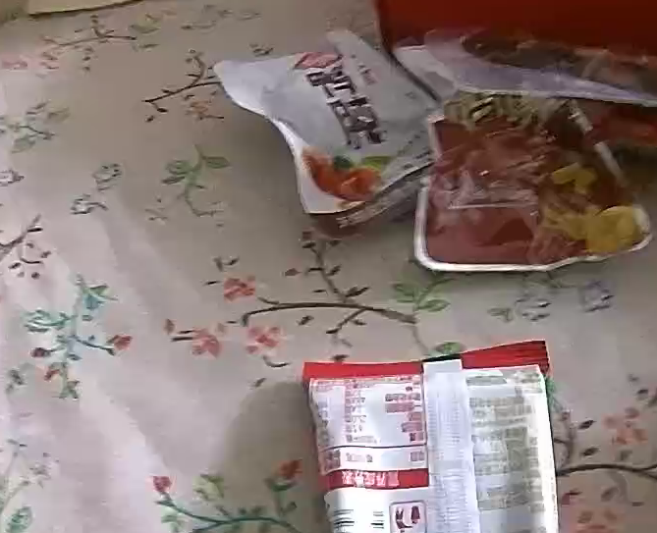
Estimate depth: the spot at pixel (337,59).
9.8 inches
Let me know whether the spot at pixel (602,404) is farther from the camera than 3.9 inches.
yes
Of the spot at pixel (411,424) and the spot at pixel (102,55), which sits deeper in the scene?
the spot at pixel (102,55)
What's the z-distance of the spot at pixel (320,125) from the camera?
9.2 inches
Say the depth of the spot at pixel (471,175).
8.3 inches
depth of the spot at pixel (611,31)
9.7 inches
